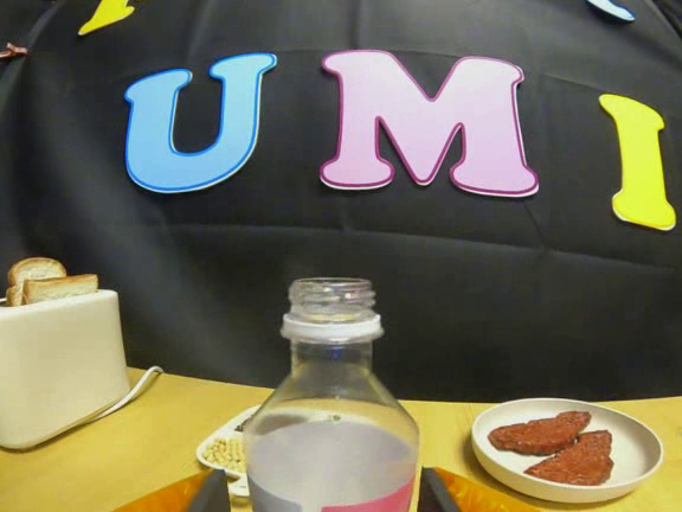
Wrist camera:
### which one is more distant the spot at (476, 138) or the cream toaster at pixel (42, 369)
spot at (476, 138)

### which one is more distant the white-and-pink label at pixel (332, 468) or the spot at (398, 269)
spot at (398, 269)

### Looking at this photo, what's the depth of the spot at (424, 66), in meters? Just the number.
0.585

